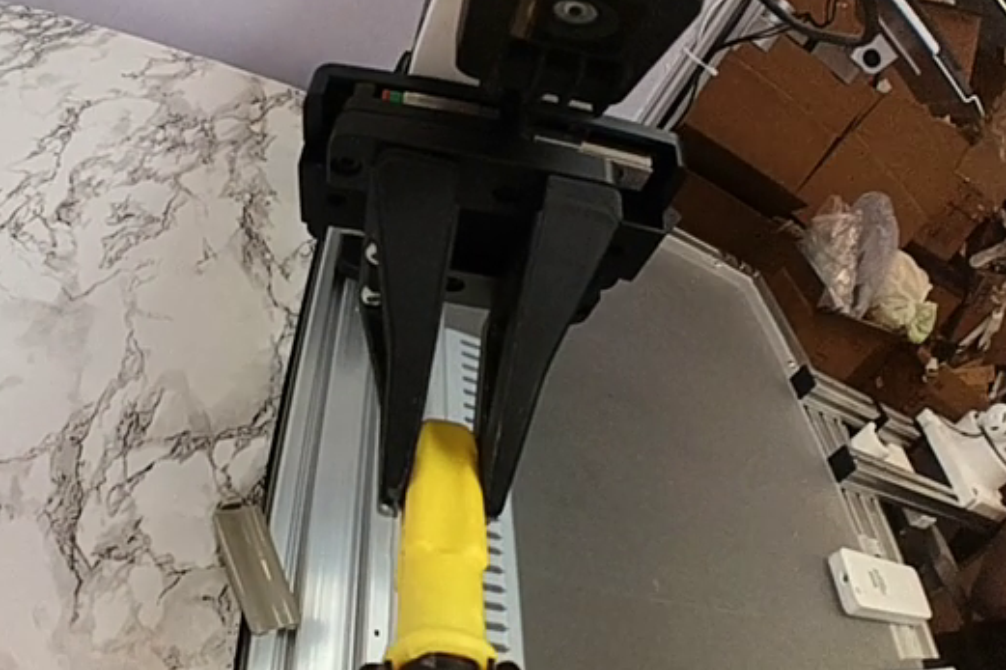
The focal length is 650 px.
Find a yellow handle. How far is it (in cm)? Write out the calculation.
Position in the image: (445, 551)
Opposite edges: (401, 544), (488, 548)
Size in the image = √((488 - 401)² + (548 - 544)²) = 87 px
Real size ≈ 1.6 cm
Depth = focal length × real size / size in the image = 650 × 1.6 / 87 = 12.0 cm
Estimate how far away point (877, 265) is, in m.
1.623
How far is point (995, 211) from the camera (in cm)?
210.6
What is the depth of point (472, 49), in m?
0.118
